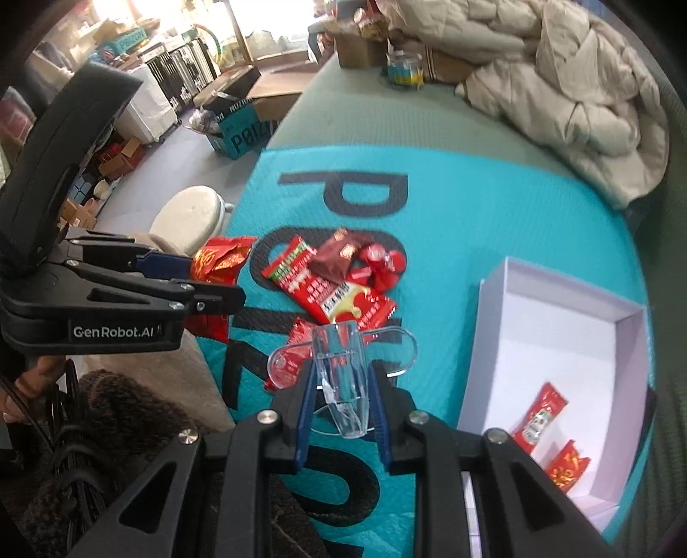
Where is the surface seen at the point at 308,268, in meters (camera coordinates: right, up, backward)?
(-0.032, 0.023, -0.257)

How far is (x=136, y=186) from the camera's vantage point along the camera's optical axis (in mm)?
1146

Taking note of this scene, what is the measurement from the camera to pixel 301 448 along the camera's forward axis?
0.222ft

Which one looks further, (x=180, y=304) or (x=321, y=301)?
(x=321, y=301)

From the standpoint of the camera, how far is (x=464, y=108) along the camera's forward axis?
1.223 ft

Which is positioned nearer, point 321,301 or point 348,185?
point 321,301

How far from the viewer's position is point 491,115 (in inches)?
13.91

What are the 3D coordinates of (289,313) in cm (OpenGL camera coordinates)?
(-5.0, -2.1, -25.2)

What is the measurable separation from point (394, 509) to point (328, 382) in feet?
0.529

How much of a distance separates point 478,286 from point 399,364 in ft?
0.360

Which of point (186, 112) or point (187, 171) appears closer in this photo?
point (187, 171)

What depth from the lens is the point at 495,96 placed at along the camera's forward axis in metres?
0.317

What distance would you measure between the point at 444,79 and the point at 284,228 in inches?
20.16

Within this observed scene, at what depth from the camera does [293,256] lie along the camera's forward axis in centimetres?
27.0

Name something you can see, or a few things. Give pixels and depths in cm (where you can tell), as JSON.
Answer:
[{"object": "round white stool", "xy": [188, 219], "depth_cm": 60.0}, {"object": "teal carton", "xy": [240, 132], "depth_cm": 91.7}, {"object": "long red packet", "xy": [338, 301], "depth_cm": 23.8}, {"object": "beige quilted coat", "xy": [558, 103]}, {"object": "white box", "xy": [554, 326], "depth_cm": 20.0}, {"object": "small red sachet", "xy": [296, 343]}]

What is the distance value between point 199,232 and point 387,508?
2.156 feet

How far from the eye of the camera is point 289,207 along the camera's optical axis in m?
0.307

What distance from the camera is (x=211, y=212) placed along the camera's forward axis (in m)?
0.593
